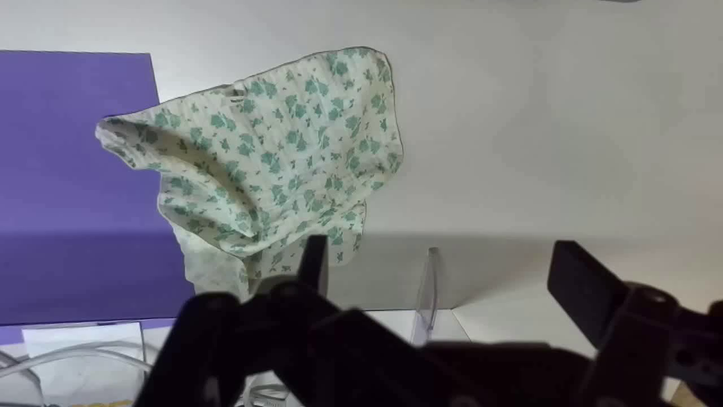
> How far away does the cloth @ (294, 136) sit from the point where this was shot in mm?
457
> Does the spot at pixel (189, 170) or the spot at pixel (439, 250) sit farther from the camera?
spot at pixel (439, 250)
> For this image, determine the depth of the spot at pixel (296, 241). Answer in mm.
507
